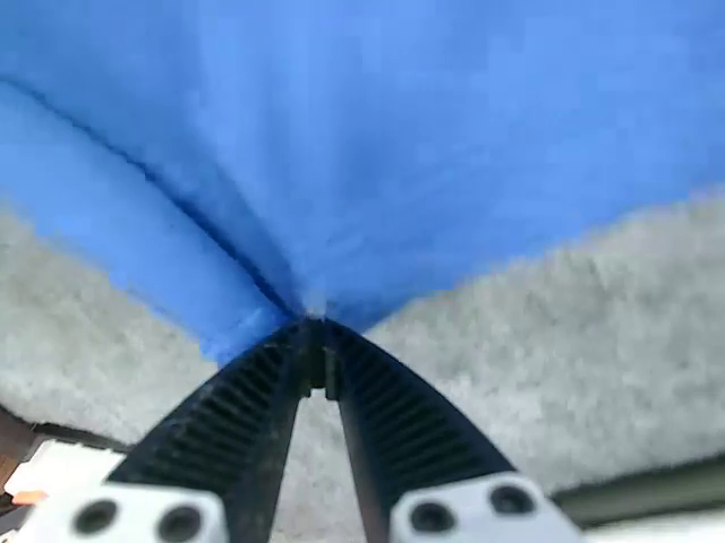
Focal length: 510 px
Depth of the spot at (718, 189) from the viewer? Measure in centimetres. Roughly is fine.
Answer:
12cm.
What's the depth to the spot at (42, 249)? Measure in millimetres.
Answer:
164mm.
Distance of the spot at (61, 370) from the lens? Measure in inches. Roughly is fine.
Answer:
8in.
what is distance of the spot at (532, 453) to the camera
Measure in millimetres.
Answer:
200mm.
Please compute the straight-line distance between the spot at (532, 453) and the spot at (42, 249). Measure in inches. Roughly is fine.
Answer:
7in.
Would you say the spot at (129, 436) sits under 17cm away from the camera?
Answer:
No.
